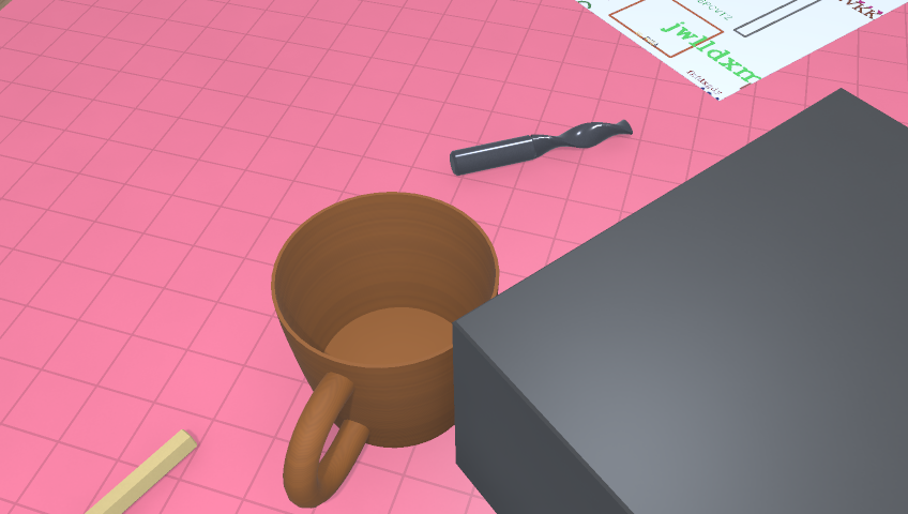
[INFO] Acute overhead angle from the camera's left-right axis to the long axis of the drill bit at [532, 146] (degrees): 16 degrees
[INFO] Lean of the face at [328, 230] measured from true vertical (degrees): 4 degrees
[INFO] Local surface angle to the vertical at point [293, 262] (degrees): 3 degrees
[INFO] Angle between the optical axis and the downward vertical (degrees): 41 degrees
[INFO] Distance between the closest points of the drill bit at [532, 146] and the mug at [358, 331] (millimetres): 75 mm
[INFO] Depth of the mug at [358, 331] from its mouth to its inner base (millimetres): 56 mm
